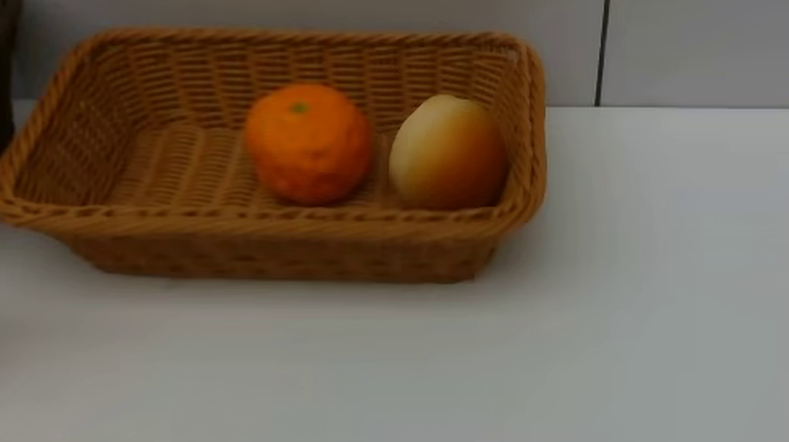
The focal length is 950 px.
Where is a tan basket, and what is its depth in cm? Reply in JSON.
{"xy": [271, 253], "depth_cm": 52.8}
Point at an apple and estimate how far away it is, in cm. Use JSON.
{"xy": [446, 150], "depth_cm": 52.5}
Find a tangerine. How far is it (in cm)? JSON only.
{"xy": [309, 142], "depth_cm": 55.6}
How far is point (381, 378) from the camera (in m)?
0.508
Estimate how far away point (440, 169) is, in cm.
52.7
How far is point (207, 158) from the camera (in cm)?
63.2
